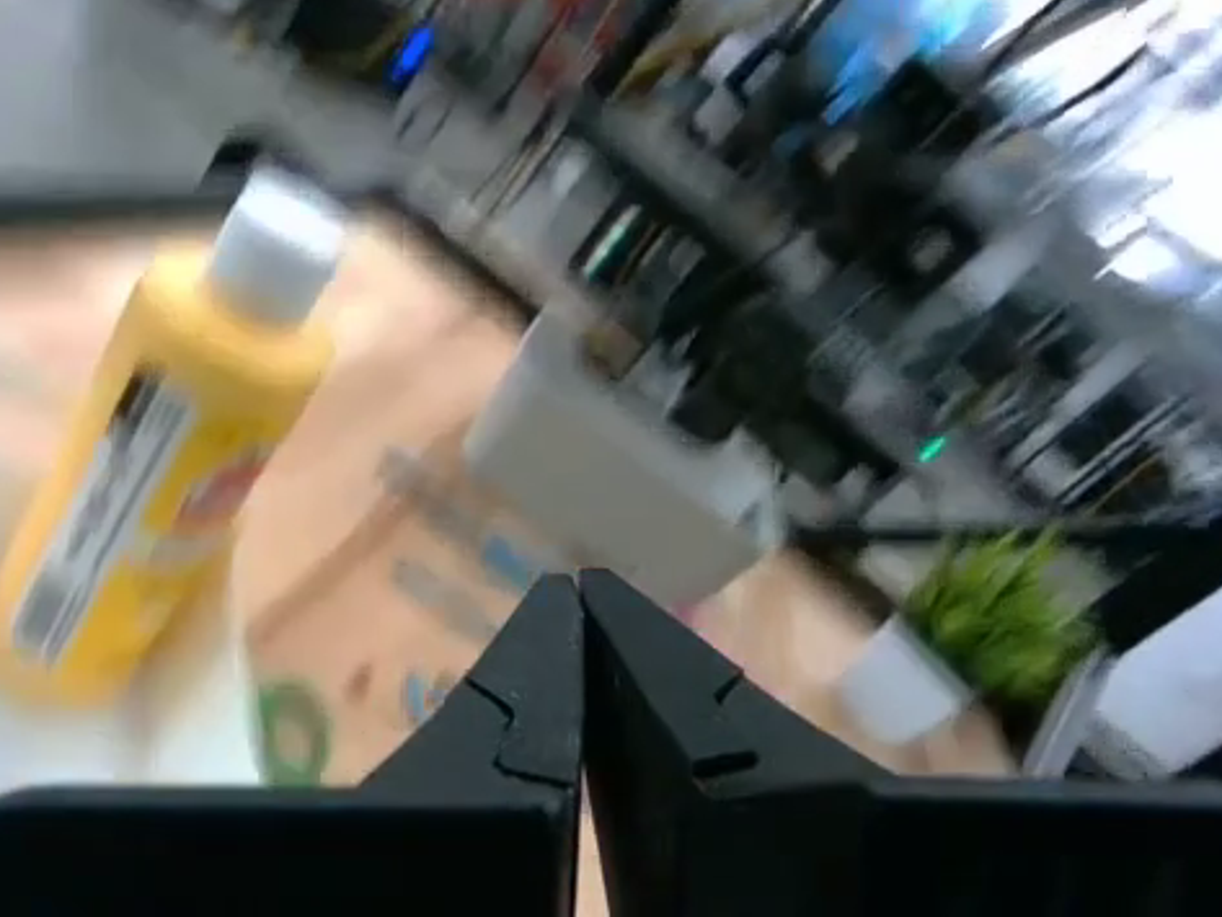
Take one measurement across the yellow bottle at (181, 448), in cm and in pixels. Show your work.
True size ≈ 4.4 cm
Edge pixels: (83, 399), (251, 483)
Apparent size = √((251 − 83)² + (483 − 399)²) = 188 px
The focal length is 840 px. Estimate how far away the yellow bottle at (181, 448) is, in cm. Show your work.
Distance from the camera = focal length × true size / apparent size = 840 × 4.4 / 188 = 19.7 cm
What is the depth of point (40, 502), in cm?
22.0
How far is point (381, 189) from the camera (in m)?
0.78
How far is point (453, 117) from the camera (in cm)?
475.7
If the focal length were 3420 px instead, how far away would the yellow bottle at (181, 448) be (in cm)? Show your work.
Distance from the camera = focal length × true size / apparent size = 3420 × 4.4 / 188 = 80.0 cm
